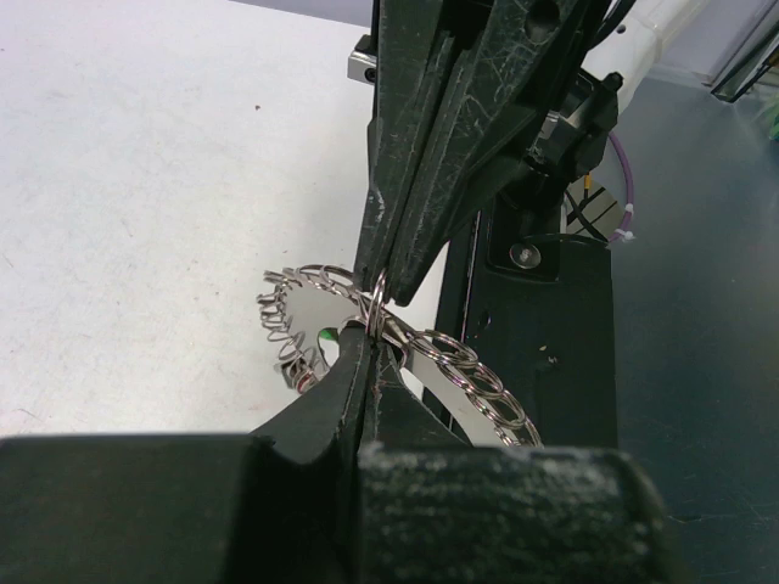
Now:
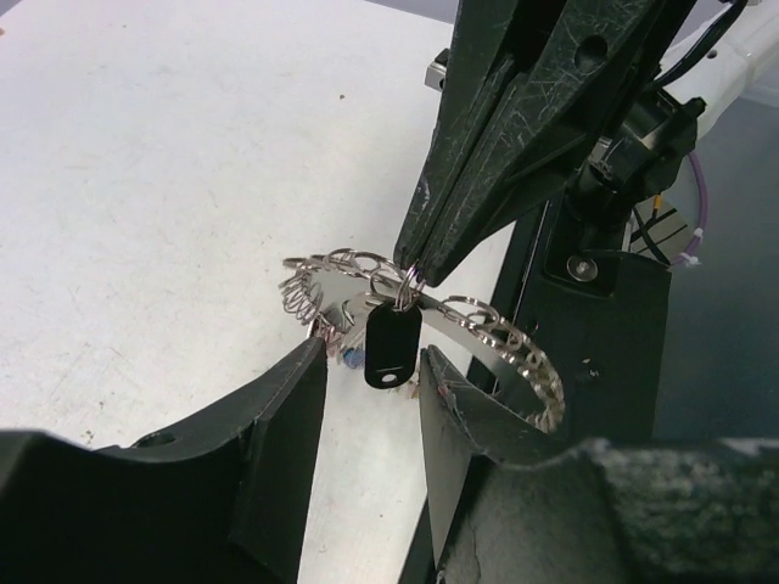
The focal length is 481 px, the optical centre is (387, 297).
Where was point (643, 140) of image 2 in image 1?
[568, 120]
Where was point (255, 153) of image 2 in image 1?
[168, 175]
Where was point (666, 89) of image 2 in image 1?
[583, 67]
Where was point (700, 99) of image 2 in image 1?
[617, 73]
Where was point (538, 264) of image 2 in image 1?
[481, 257]
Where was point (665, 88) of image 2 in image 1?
[582, 65]
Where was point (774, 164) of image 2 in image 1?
[685, 137]
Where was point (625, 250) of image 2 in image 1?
[563, 232]
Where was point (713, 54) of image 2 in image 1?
[622, 29]
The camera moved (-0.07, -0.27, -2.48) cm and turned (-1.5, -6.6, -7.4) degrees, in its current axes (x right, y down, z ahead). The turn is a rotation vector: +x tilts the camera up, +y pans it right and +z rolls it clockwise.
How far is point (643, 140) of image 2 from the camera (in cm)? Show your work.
Same point in image 1: (568, 120)
Lens distortion: small
Corrected for the turn = (568, 120) rotated by (1.5, 6.6, 7.4) degrees = (661, 126)
Shift in x = 661 - 643 = 18 px
Pixels from centre = 661 - 387 = 274 px
Depth = (focal length × move right - pixels from centre × move ahead) / shift = (481 × (-0.07) - 274 × (-2.48)) / 18 = (-33.67 - (-679.52)) / 18 = 645.85 / 18 = 35.9 cm
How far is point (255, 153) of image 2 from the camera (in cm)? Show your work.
Same point in image 1: (168, 175)
Lens distortion: small
Corrected for the turn = (168, 175) rotated by (1.5, 6.6, 7.4) degrees = (248, 144)
Shift in y = 144 - 153 = -9 px, too small to triangulate
Depth by eye ≈ 52.0 cm
